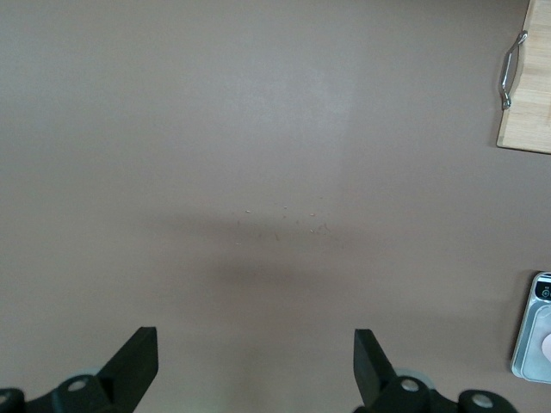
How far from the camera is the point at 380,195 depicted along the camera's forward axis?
1.876 ft

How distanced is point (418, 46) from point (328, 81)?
15.4cm

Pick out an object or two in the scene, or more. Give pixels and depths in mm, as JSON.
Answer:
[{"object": "scale", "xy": [535, 326], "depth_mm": 574}]

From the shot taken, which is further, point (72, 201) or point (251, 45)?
point (72, 201)

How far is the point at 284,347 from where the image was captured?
0.620 metres

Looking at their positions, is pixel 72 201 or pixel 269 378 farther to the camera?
pixel 269 378

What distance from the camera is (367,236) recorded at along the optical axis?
1.915 feet

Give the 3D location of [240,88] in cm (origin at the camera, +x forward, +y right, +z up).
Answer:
(54.4, -6.1, 19.9)

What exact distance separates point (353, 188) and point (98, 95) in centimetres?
45.3

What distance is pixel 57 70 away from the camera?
21.31 inches

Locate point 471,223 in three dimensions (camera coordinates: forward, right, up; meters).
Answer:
(0.578, 0.337, -0.023)

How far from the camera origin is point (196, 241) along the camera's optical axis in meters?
0.588

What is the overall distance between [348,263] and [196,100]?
38.1 cm

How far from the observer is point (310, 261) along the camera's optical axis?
0.592m

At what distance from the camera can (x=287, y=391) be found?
636 millimetres

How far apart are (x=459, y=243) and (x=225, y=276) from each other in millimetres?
417

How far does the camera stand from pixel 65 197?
22.71 inches

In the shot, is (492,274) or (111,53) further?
(492,274)
